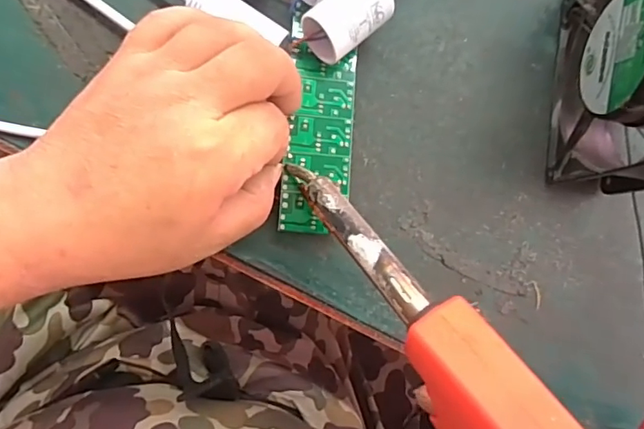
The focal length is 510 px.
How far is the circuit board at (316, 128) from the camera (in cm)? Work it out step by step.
Opposite edges: (305, 44), (288, 232)
Real size ≈ 9.9 cm
Size in pixels = √((305 - 288)² + (232 - 44)²) = 189 px
Distance = focal length × real size / size in pixels = 510 × 9.9 / 189 = 26.7 cm
